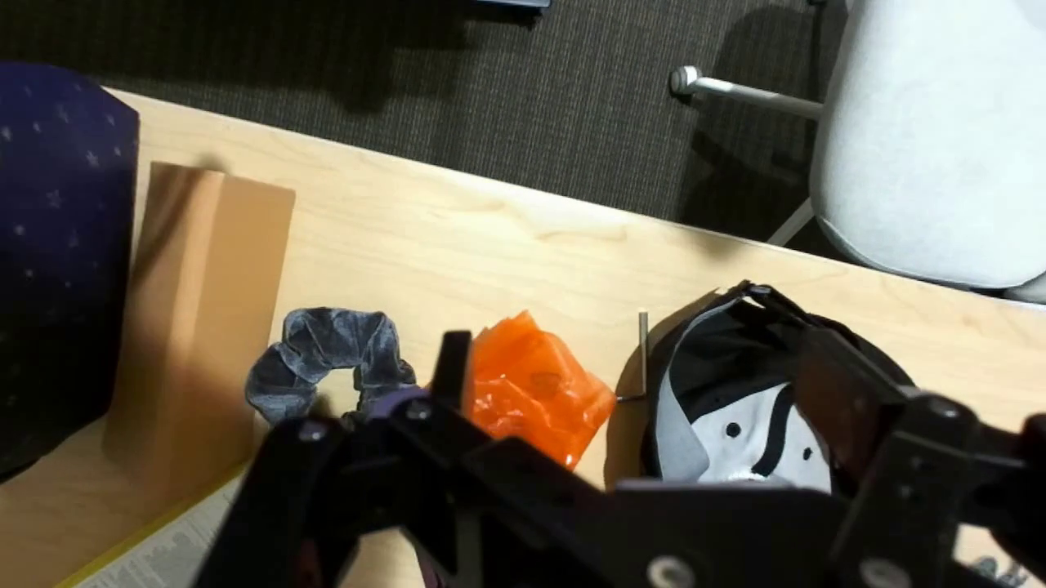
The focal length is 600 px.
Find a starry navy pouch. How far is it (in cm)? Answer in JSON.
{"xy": [57, 244], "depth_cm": 26.5}
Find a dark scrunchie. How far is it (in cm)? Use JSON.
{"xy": [326, 364], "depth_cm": 33.7}
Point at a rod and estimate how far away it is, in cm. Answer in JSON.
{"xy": [643, 351], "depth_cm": 39.2}
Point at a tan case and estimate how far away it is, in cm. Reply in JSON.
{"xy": [204, 309], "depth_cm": 28.8}
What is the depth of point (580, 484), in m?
0.089
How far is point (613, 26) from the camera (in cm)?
113.4
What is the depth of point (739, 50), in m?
1.186
